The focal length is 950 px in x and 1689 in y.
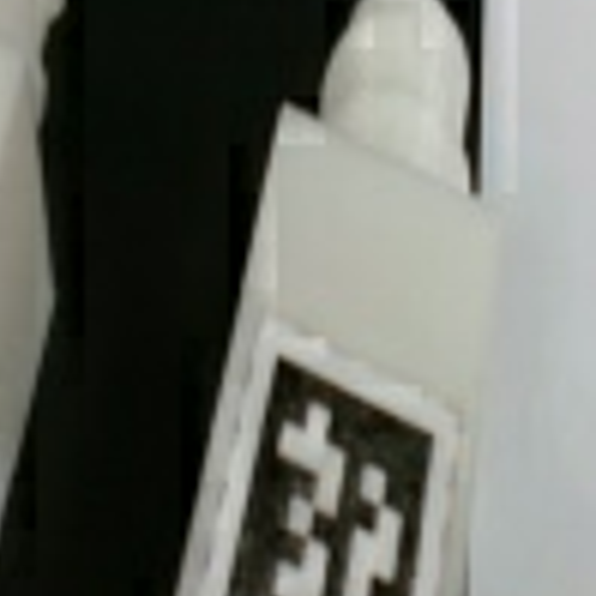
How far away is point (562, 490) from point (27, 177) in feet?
0.28

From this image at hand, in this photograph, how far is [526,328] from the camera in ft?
0.52

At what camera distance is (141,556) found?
5.39 inches

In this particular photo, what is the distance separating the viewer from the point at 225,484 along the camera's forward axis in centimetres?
10.7

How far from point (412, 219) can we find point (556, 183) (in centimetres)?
5.6

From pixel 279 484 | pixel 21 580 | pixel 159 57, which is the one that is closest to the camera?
pixel 279 484

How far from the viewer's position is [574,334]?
0.521 feet

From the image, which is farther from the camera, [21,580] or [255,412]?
[21,580]

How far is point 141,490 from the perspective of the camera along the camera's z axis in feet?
0.46

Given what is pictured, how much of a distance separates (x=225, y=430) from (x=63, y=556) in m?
0.04

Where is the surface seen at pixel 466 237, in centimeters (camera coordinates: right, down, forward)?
(2.2, -0.5, 12.4)

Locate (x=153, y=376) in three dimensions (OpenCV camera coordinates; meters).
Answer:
(-0.022, 0.007, 0.148)

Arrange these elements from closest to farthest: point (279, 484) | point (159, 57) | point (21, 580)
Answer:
1. point (279, 484)
2. point (21, 580)
3. point (159, 57)

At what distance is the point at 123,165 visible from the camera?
161 millimetres

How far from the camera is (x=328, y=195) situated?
124mm

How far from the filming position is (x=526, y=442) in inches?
5.91

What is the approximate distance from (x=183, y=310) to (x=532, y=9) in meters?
0.08

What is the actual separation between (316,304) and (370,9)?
4.2 cm

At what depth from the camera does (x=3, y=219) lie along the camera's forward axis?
12.4cm

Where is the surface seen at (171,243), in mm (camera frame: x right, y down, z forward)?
(-20, -5, 157)
